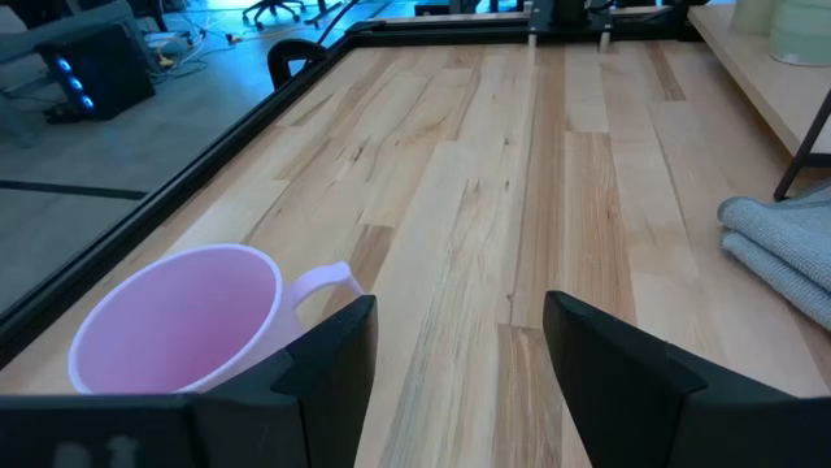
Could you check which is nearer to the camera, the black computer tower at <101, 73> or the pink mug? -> the pink mug
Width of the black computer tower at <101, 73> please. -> 50 cm, roughly.
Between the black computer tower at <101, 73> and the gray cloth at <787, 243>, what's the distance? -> About 347 cm, straight-line.
